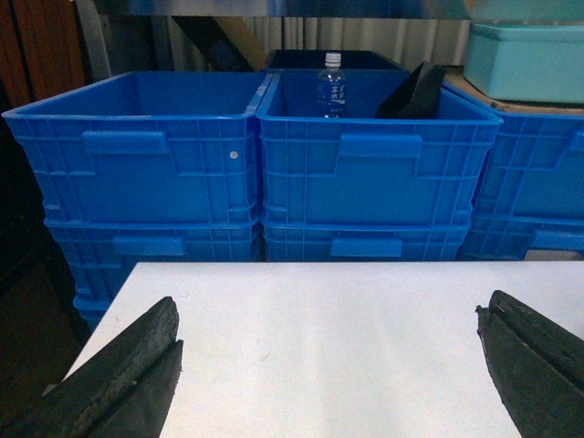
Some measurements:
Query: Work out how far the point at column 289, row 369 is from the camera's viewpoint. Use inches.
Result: 15.1
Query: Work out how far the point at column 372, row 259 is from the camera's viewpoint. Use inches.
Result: 22.2
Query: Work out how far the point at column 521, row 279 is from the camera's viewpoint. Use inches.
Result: 20.3
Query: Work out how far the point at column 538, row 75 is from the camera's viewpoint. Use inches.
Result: 21.5
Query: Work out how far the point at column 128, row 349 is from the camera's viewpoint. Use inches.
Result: 3.0
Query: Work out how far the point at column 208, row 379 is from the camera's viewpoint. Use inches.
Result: 14.7
